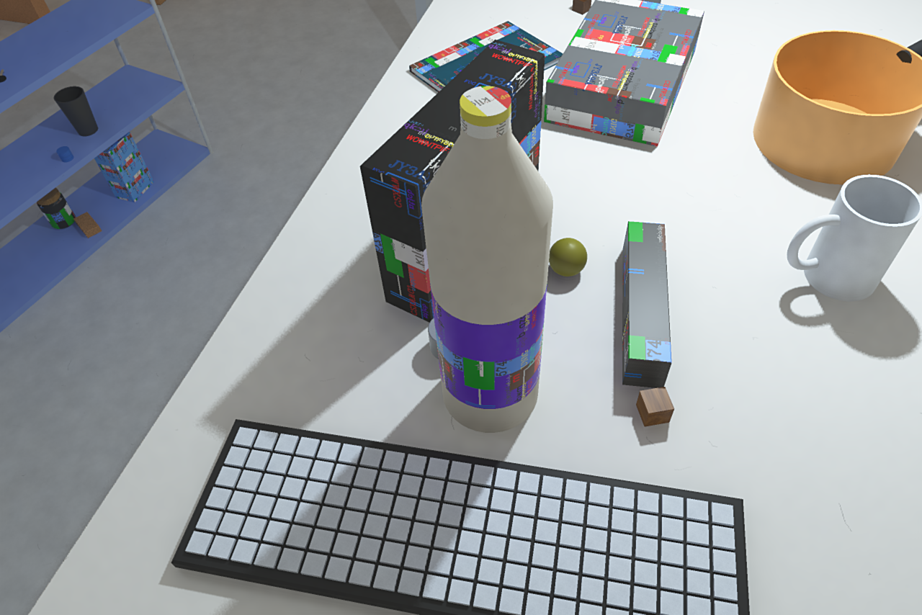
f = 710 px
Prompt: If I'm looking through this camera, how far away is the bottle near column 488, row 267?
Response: approx. 45.9 cm

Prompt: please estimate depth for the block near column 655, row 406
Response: approx. 60.9 cm

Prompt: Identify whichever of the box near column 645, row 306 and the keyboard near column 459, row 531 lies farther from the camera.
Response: the box

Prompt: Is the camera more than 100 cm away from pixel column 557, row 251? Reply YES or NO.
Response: NO

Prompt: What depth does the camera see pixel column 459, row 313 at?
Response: approx. 50.4 cm

